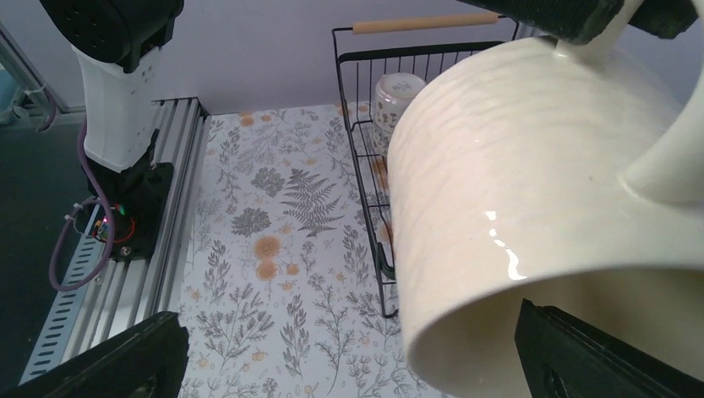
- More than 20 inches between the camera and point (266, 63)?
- Yes.
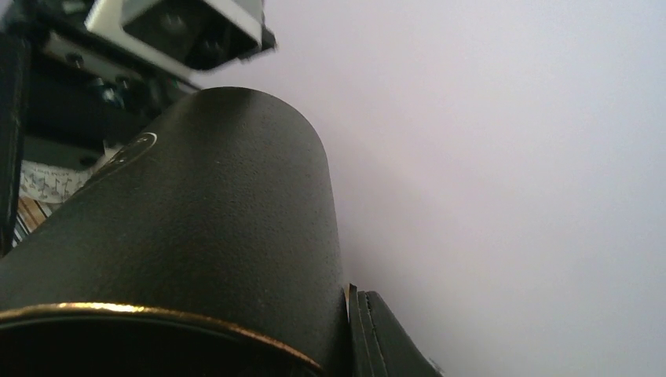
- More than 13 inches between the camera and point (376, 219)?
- Yes.
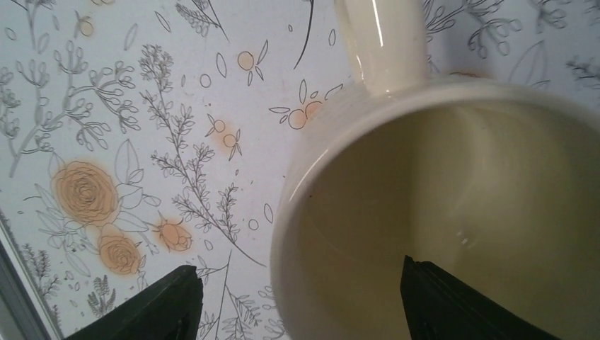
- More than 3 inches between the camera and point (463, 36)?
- Yes.
